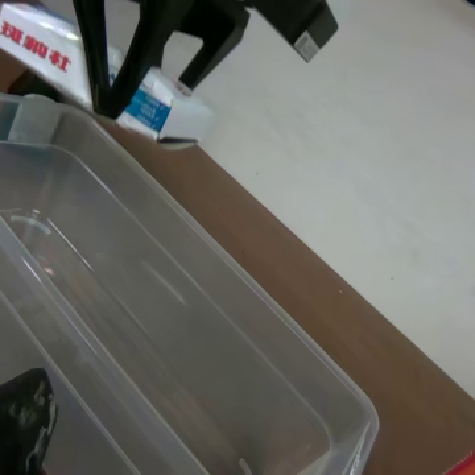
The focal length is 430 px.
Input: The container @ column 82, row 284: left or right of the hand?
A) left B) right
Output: A) left
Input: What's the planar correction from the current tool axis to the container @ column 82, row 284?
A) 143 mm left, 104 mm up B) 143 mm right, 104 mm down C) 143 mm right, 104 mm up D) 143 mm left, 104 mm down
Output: D) 143 mm left, 104 mm down
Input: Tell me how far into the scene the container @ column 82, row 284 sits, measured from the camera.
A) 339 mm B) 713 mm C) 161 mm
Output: A) 339 mm
